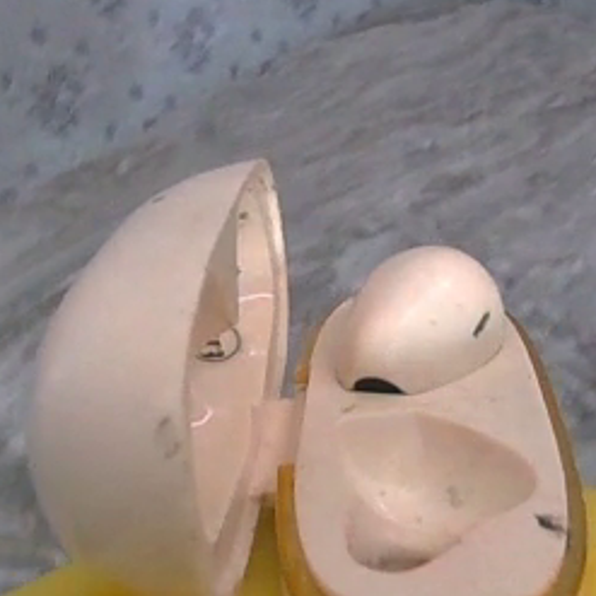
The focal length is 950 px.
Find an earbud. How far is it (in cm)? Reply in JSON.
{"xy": [428, 317], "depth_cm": 8.4}
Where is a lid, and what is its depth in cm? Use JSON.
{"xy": [153, 425], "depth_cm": 5.7}
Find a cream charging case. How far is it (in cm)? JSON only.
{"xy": [411, 462], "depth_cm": 7.4}
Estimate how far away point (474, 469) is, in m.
0.07
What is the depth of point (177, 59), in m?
0.69
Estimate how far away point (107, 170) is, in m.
0.61
